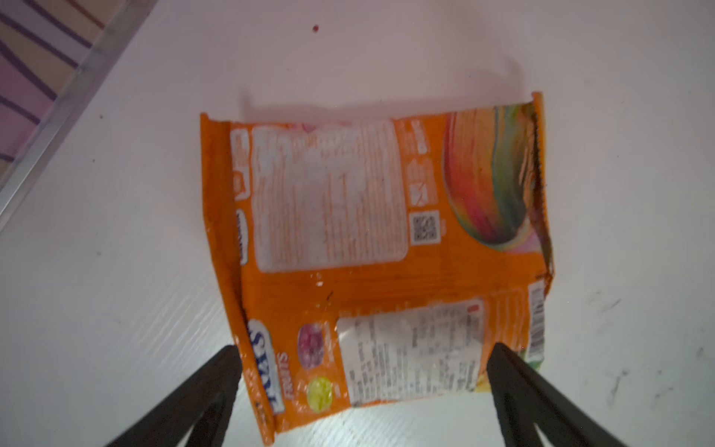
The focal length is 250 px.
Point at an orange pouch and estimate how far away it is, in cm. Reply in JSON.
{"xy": [378, 228], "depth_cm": 9.7}
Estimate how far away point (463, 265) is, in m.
0.10
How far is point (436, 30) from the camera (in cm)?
12.4
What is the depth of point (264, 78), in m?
0.12
